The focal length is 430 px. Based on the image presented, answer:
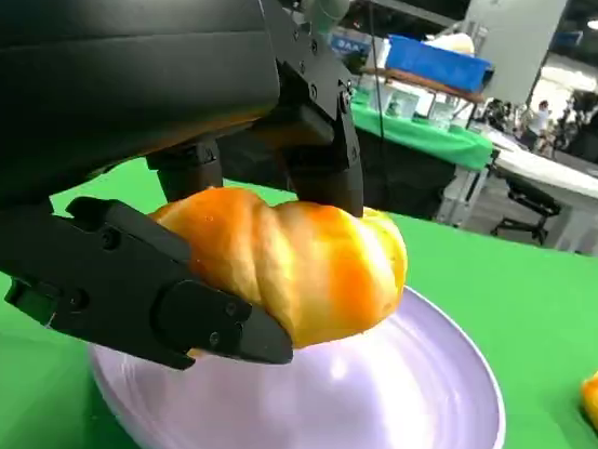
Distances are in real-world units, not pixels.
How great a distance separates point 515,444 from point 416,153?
79.9 centimetres

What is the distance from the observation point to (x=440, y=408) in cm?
20.4

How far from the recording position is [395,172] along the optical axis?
95.8cm

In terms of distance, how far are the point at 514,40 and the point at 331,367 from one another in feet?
4.434

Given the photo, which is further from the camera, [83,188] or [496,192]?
[496,192]

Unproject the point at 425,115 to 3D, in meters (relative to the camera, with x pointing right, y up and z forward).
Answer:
(0.290, 0.252, 0.985)

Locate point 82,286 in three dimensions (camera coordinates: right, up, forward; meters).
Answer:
(-0.040, -0.011, 0.077)

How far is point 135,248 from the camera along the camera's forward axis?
86 millimetres

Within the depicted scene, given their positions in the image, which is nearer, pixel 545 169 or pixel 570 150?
pixel 545 169

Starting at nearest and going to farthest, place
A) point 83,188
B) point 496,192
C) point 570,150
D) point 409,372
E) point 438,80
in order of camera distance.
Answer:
point 409,372
point 83,188
point 438,80
point 570,150
point 496,192

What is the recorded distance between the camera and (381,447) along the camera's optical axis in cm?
17.7

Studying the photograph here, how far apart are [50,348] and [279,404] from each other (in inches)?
4.10

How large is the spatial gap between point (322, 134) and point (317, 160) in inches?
0.56

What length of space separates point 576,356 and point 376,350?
0.176 metres

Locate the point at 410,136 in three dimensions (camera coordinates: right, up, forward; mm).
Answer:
(240, 190, 928)

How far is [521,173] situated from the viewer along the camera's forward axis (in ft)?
3.445

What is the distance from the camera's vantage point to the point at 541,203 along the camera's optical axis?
127.98 inches

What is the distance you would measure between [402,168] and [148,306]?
0.916 meters

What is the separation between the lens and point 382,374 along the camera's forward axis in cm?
22.0

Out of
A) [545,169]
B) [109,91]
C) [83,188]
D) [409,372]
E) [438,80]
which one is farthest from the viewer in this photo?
[545,169]

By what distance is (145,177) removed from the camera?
42.2cm

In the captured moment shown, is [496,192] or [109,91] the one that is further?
[496,192]

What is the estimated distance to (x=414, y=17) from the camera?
17.290 feet
